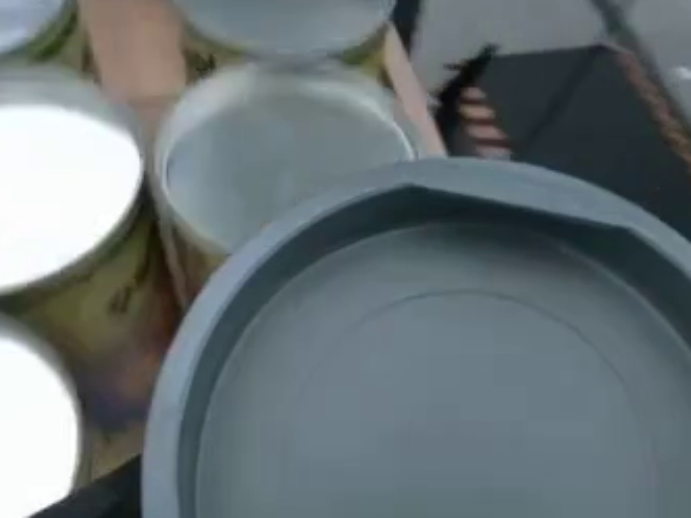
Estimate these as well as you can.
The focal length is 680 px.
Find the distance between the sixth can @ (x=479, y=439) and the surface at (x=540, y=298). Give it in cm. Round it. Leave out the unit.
2
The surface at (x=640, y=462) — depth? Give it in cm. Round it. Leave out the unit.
7
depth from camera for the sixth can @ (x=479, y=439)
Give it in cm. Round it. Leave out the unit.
8
